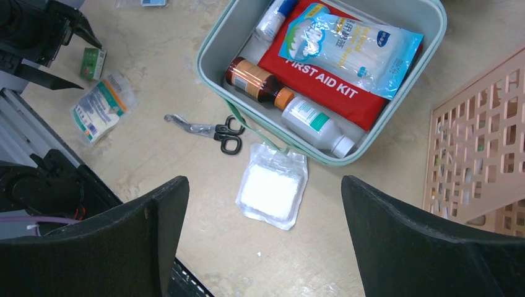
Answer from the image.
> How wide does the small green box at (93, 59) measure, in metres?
approx. 0.037m
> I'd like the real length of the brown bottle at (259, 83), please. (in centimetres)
approx. 9.6cm
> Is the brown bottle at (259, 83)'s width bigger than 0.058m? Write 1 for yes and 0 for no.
0
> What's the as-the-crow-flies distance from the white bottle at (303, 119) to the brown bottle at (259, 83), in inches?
approx. 3.1in
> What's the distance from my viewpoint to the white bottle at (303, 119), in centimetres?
approx. 35.1cm
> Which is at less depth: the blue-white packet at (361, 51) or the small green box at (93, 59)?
the blue-white packet
